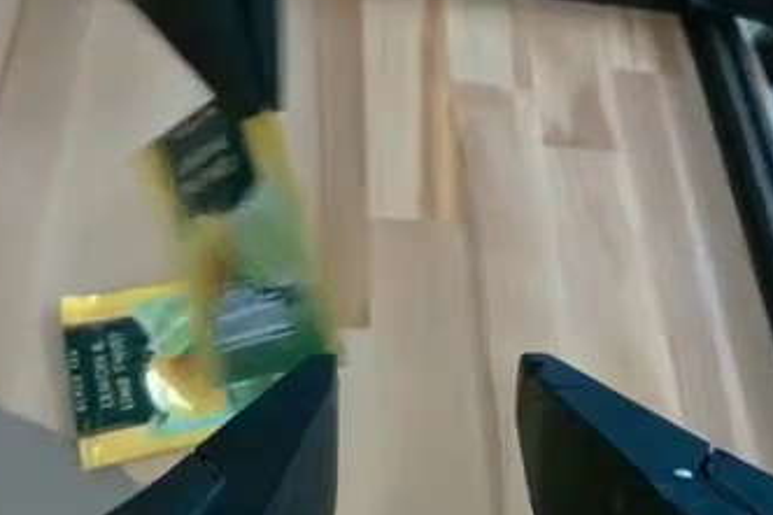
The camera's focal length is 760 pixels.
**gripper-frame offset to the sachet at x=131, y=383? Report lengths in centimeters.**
left by 9.9 cm, down by 8.1 cm, forward by 14.9 cm

